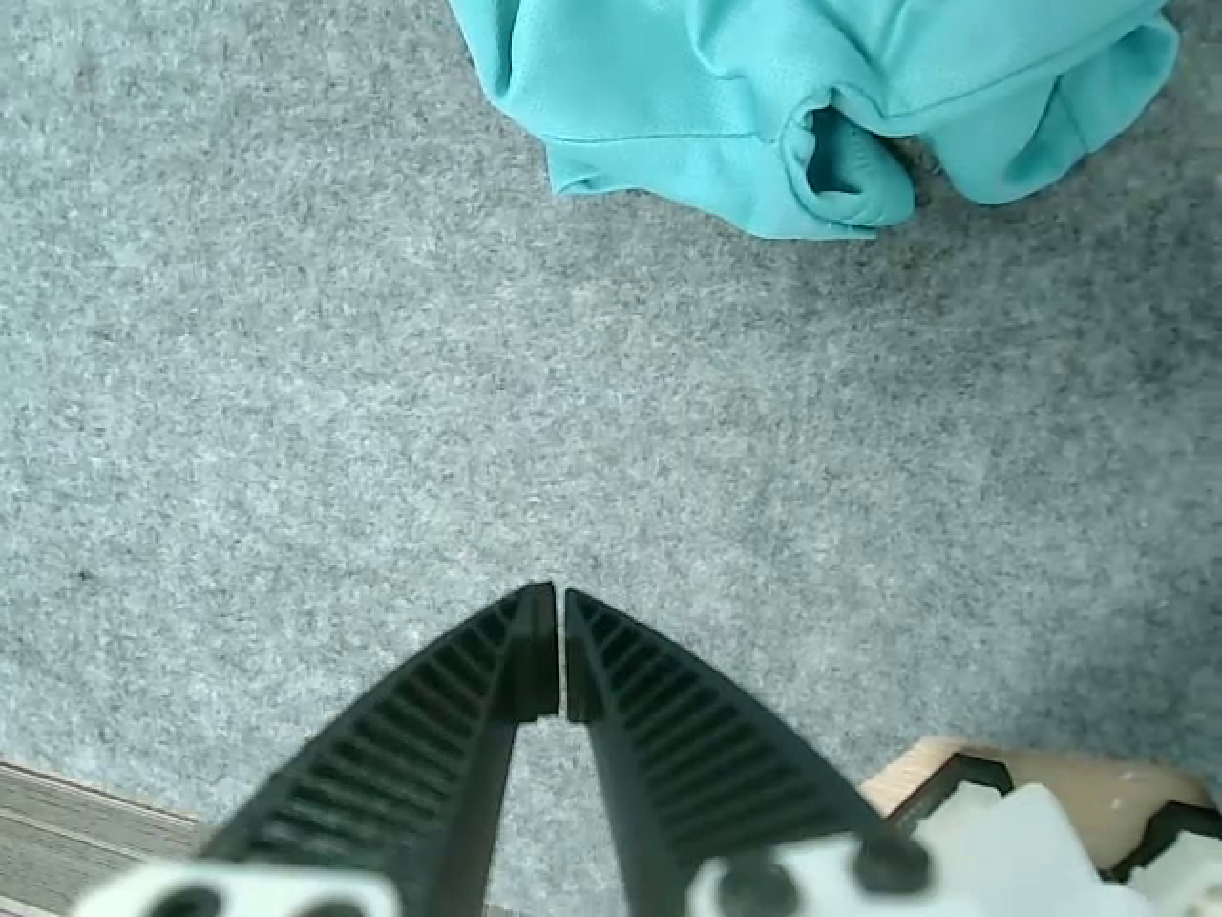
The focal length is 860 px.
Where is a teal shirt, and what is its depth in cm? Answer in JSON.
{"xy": [821, 98], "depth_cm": 17.8}
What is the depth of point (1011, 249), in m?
0.21
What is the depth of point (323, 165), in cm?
25.0
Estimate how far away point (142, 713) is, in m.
0.29
